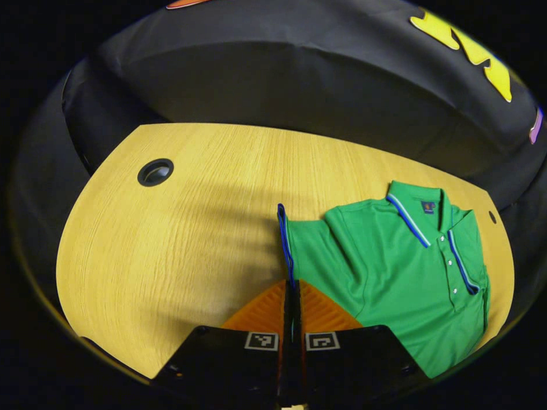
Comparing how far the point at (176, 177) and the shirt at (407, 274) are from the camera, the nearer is the shirt at (407, 274).
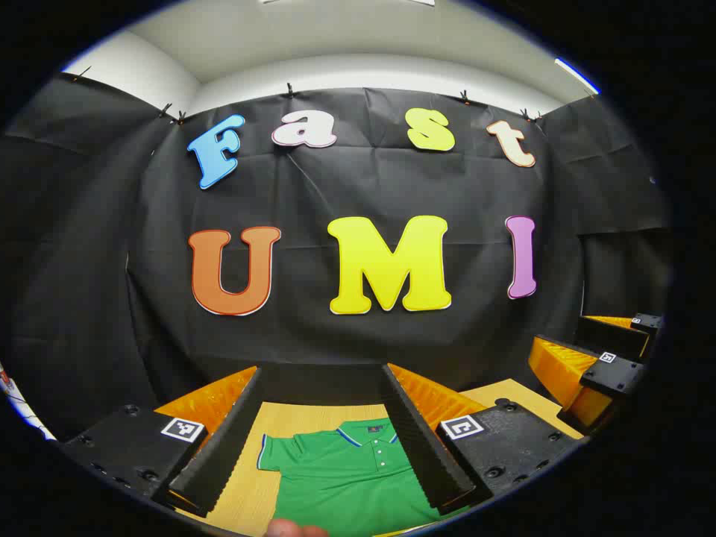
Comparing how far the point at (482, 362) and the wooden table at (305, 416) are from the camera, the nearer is the wooden table at (305, 416).
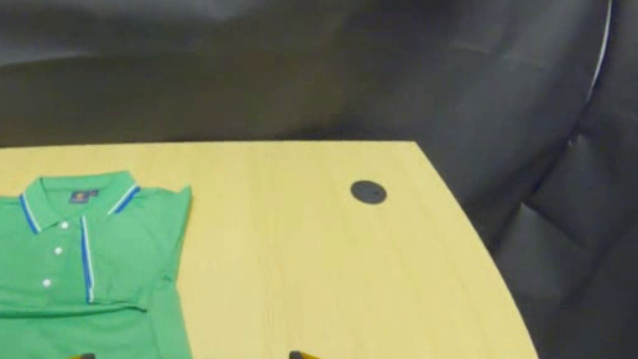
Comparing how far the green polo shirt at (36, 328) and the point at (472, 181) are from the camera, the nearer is the green polo shirt at (36, 328).
